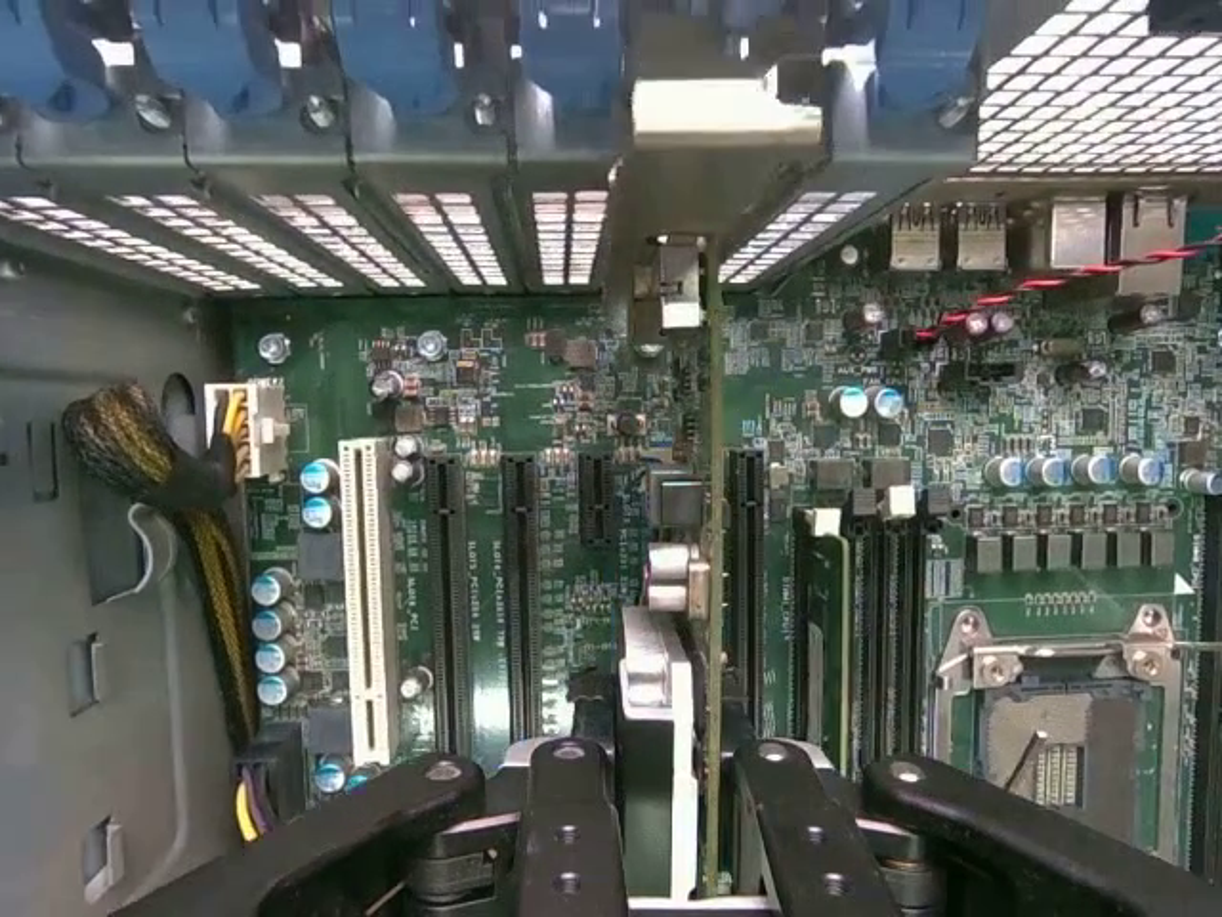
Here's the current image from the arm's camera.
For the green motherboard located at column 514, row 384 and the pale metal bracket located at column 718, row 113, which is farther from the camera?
green motherboard
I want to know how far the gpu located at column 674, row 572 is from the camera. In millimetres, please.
136
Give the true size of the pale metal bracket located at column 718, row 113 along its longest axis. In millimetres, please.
24
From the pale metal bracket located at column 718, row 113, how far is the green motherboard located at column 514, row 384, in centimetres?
12.2
